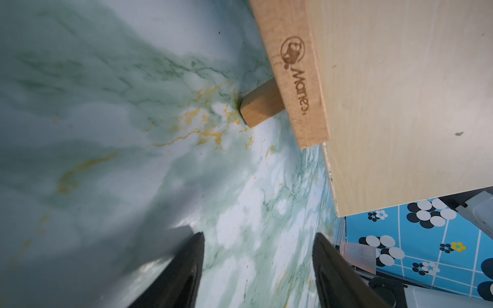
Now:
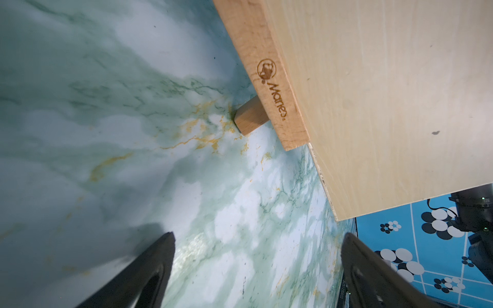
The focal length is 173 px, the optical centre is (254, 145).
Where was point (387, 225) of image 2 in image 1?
[374, 213]
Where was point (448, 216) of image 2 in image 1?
[432, 207]
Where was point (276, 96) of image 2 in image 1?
[299, 86]
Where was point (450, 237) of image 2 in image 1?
[431, 226]
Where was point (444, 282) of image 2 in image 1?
[421, 266]
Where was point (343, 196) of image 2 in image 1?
[349, 194]
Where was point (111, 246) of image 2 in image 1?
[91, 274]
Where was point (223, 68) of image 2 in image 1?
[229, 46]
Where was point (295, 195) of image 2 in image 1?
[296, 189]
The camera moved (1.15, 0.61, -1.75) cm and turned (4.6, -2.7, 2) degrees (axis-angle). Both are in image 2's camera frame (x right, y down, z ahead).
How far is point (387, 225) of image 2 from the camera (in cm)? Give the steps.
Match in image 1: (374, 213)
Lens distortion: small
Corrected for the turn = (374, 213) rotated by (-4.6, 2.7, -2) degrees = (394, 228)
Disparity in x = 394 − 387 = 7 px, too small to triangulate
Depth ≈ 62.5 cm
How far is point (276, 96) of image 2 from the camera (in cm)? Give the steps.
Match in image 1: (299, 86)
Lens distortion: small
Corrected for the turn = (299, 86) rotated by (-4.6, 2.7, -2) degrees = (305, 99)
Disparity in x = 305 − 276 = 29 px
Pixels from centre = 305 − 254 = 51 px
Depth = (focal length × move right − pixels from centre × move ahead) / disparity = (173 × 1.15 − 51 × (-1.75)) / 29 = (198.95 − (-89.25)) / 29 = 288.2 / 29 = 9.9 cm
